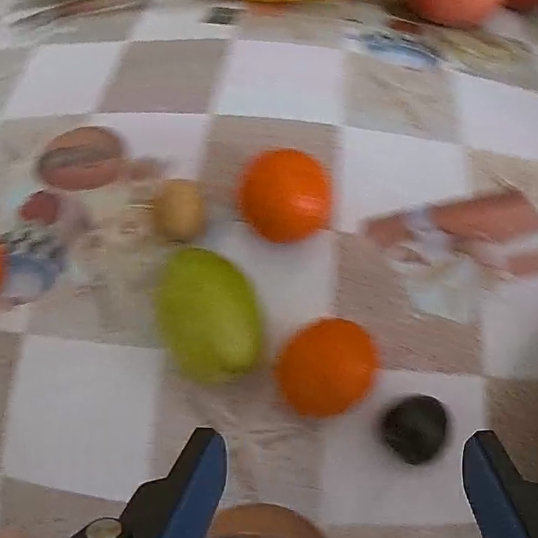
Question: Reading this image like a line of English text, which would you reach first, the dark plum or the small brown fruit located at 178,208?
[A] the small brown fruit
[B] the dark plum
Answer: [A] the small brown fruit

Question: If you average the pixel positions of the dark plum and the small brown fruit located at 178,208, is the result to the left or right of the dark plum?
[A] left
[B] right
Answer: [A] left

